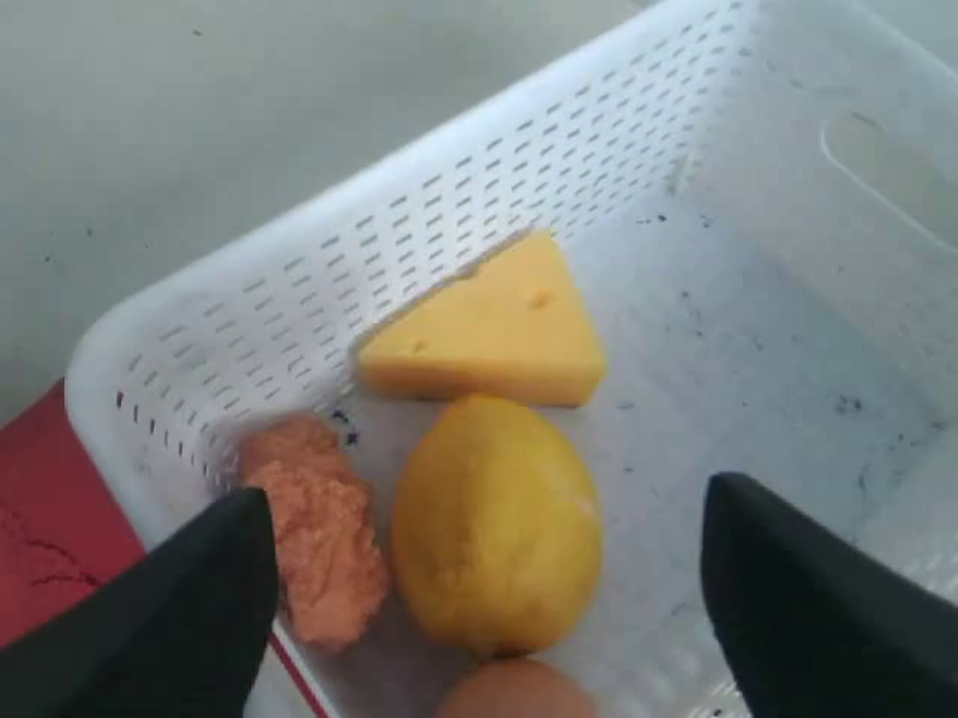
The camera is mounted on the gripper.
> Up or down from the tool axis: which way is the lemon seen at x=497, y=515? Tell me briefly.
Move down.
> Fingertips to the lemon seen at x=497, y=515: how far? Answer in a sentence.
Measured from the fingertips, the lemon seen at x=497, y=515 is 4.7 centimeters away.
